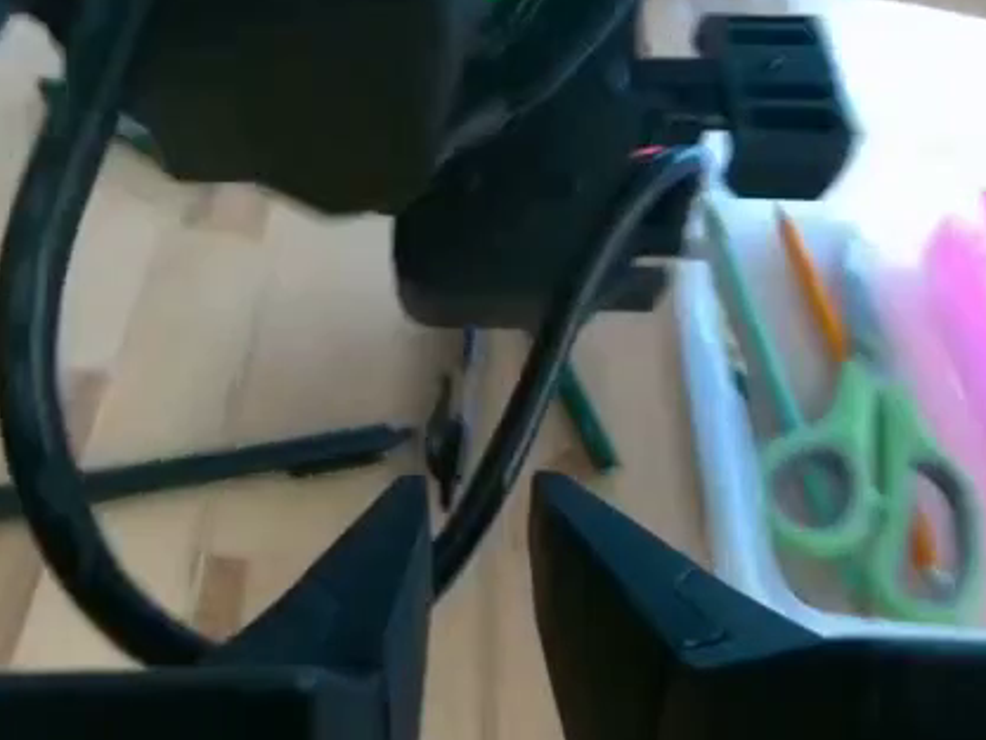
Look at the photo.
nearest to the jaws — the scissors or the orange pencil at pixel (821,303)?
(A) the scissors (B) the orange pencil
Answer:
A
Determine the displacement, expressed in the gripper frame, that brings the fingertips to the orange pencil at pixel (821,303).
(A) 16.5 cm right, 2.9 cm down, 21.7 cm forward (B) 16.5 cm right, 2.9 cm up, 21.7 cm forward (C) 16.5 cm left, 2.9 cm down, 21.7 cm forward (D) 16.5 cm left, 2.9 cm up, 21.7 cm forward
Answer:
A
